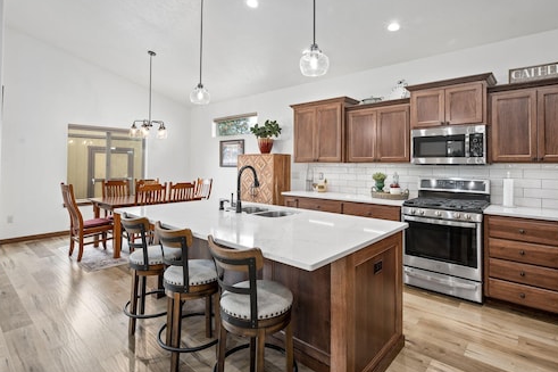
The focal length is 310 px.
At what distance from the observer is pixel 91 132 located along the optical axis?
6215 mm

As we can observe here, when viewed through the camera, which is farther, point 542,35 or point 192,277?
point 542,35

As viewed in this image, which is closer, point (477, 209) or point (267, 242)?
point (267, 242)

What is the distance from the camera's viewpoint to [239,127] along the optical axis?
656 cm

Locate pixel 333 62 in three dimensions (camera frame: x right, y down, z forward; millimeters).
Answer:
(781, -1781, 4377)

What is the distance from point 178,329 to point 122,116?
5749 millimetres

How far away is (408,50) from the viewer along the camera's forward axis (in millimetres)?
3843

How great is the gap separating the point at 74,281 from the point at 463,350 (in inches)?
154

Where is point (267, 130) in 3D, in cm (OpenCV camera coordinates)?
(-20, -98, 540)

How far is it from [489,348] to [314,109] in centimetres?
352

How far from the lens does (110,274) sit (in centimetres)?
388

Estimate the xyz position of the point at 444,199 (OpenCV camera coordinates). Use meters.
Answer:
(1.94, 0.15, 3.63)

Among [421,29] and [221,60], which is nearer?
[421,29]

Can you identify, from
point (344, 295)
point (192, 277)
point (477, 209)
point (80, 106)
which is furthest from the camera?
point (80, 106)

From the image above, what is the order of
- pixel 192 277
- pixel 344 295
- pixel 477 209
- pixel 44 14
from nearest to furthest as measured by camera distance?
pixel 344 295 < pixel 192 277 < pixel 477 209 < pixel 44 14

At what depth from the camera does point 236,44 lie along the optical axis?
4.44 metres

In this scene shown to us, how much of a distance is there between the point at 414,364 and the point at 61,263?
441cm

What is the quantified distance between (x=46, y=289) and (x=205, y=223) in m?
2.42

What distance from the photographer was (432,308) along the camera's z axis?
9.85 feet

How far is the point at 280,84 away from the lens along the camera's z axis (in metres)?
5.53

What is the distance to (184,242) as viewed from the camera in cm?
188

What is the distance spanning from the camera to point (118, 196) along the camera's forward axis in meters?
5.31

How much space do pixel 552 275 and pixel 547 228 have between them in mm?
408
